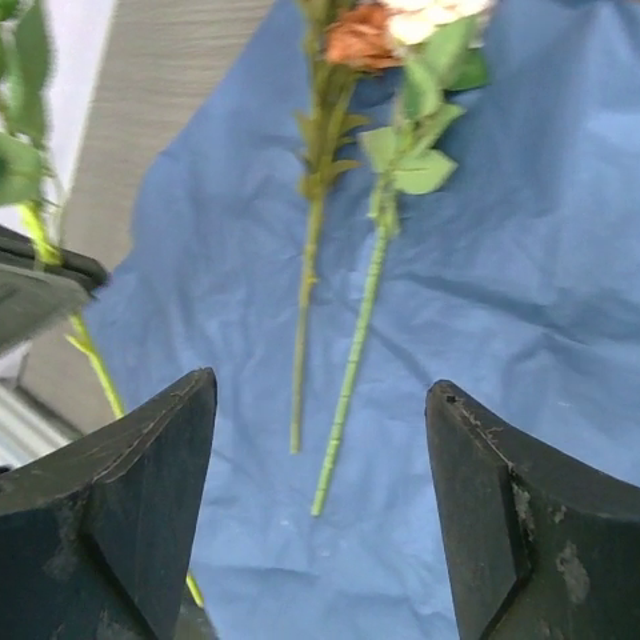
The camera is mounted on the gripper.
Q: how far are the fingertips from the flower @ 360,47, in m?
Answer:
0.330 m.
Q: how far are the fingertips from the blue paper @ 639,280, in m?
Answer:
0.224 m.
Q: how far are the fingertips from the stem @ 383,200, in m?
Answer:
0.290 m.
